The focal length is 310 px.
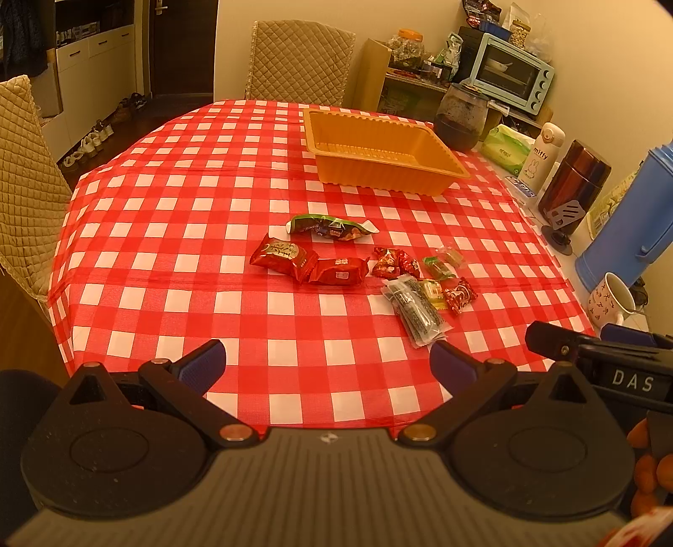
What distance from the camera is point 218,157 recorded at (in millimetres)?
505

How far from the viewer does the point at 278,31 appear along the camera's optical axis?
1.019m

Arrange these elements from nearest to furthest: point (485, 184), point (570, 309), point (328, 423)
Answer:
point (328, 423)
point (570, 309)
point (485, 184)

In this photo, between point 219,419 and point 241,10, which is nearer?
point 219,419

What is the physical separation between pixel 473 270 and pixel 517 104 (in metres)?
1.333

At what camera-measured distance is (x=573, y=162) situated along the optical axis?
1.609 feet

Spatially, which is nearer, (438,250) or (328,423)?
(328,423)

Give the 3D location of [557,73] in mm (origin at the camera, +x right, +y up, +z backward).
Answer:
(1147, 960, -1025)

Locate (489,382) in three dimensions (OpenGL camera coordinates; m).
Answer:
(0.048, -0.034, -0.079)

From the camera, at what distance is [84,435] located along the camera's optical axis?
0.046 m

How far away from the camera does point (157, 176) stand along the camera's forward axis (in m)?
0.440

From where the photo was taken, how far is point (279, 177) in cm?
48.7

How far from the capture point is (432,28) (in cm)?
118.4

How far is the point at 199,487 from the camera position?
0.041 metres

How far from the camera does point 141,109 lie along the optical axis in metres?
2.371

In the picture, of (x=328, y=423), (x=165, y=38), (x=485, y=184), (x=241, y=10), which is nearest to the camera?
(x=328, y=423)

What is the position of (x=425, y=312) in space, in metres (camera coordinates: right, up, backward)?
(0.104, -0.050, -0.324)

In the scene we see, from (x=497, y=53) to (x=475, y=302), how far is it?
1.330m

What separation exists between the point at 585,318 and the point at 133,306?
2.101 ft

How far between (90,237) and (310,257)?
12.13 inches

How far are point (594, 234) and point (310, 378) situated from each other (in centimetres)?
79.3

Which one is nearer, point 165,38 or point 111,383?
point 111,383

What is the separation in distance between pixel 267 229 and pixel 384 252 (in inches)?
6.00
